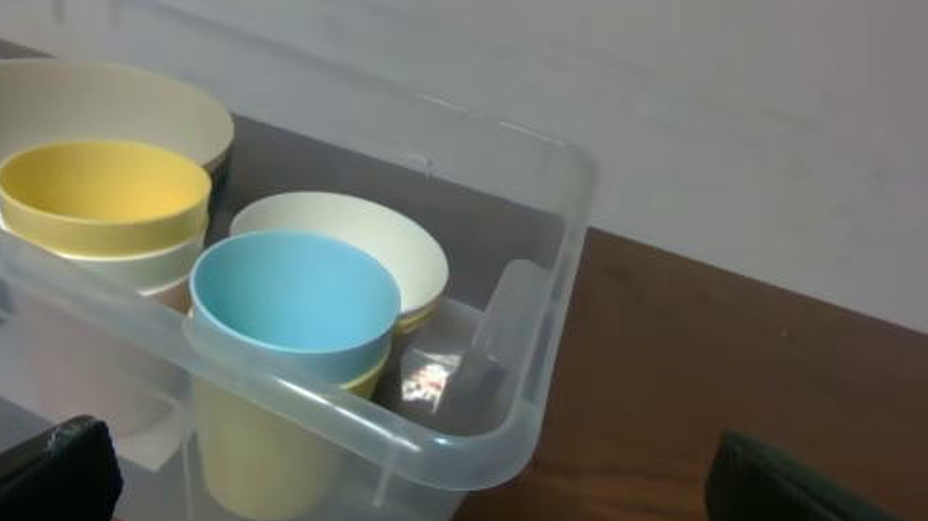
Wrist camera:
<question>Advance the TCP 30 cm along its approach direction: would it remain short of the yellow cup at pixel [104, 195]?
A. Yes B. No</question>
<answer>B</answer>
<question>How far across, left or right, is the yellow cup at pixel [104, 195] from the jaws?
A. right by 12.6 cm B. left by 12.6 cm</question>
<answer>B</answer>
<question>The gripper needs to line up with the blue cup at pixel [293, 298]; what side-to-side move does that take?
A. left by 4.6 cm B. right by 4.6 cm</question>
<answer>A</answer>
<question>what's the forward distance to the blue cup at pixel [293, 298] from the fingertips along the gripper's axis
A. 14.8 cm B. 21.8 cm</question>
<answer>A</answer>
